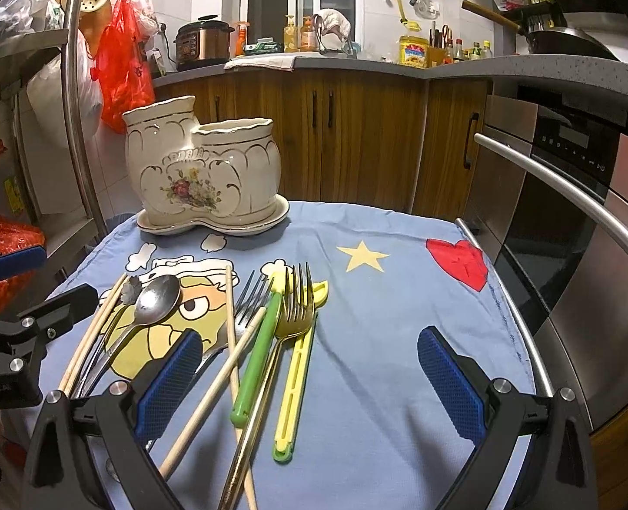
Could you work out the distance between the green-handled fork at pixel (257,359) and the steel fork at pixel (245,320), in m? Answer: ~0.041 m
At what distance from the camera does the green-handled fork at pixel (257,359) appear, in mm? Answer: 150 mm, roughly.
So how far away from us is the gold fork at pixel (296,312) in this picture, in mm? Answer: Around 186 mm.
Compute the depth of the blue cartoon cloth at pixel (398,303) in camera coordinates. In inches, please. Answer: I'd estimate 7.9 in.
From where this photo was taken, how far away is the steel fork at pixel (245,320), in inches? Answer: 7.3 in, roughly.
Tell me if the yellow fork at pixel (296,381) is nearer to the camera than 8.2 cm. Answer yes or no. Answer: No.
